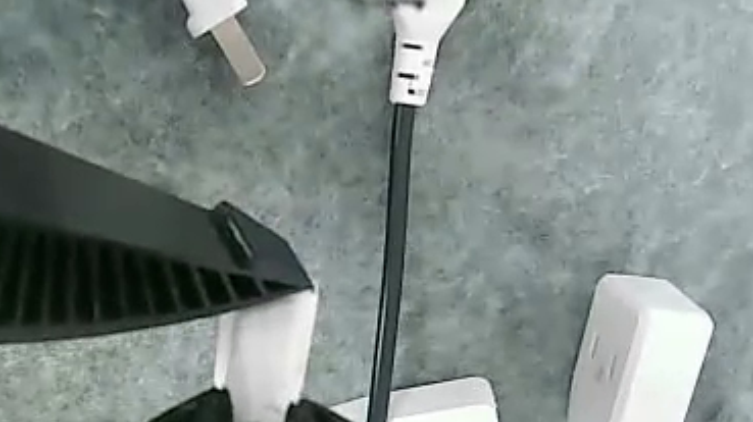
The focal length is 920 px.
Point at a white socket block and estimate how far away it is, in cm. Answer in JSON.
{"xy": [639, 367], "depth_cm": 23.3}
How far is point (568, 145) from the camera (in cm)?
24.1
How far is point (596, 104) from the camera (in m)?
0.239
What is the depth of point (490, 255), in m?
0.248
